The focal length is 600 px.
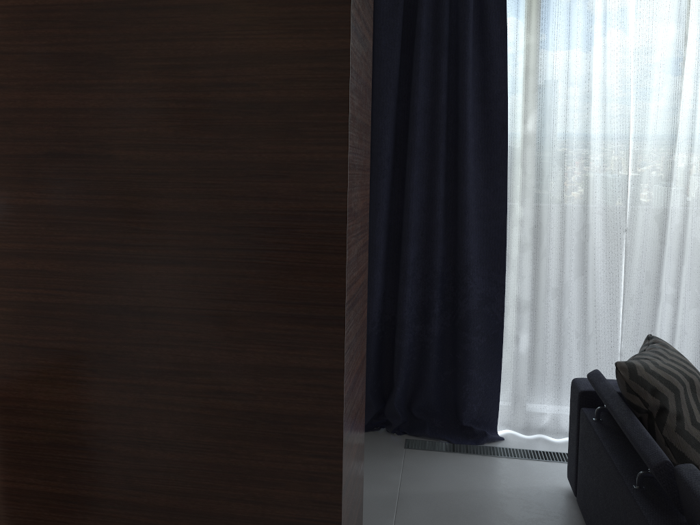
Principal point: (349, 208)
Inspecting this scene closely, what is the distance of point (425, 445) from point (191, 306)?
6.25 feet

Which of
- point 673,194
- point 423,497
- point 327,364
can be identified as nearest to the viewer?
point 327,364

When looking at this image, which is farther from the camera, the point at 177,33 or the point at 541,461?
the point at 541,461

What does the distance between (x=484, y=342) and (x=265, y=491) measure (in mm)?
1781

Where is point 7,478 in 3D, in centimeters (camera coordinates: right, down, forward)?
(-101, 80, 178)

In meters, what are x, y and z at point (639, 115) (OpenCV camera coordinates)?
(1.46, -0.47, 3.04)

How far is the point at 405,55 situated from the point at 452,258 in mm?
1102

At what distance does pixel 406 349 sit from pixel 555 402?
83 centimetres

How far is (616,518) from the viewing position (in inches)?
77.2

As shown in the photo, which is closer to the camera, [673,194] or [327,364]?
[327,364]

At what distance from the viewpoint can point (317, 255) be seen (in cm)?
159

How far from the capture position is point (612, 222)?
309cm

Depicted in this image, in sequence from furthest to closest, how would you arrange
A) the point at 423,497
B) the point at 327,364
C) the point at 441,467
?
1. the point at 441,467
2. the point at 423,497
3. the point at 327,364

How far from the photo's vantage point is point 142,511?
1.72 meters

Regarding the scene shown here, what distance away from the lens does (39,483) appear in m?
1.76

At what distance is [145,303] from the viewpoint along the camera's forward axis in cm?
168

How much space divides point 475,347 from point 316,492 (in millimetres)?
1701

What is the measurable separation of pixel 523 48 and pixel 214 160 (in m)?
2.11

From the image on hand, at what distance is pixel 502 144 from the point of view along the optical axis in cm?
309

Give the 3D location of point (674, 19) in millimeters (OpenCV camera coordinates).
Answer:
(1600, -933, 2979)

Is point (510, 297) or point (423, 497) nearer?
point (423, 497)

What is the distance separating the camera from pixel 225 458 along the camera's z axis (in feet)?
5.47

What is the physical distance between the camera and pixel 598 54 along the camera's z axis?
3069 millimetres
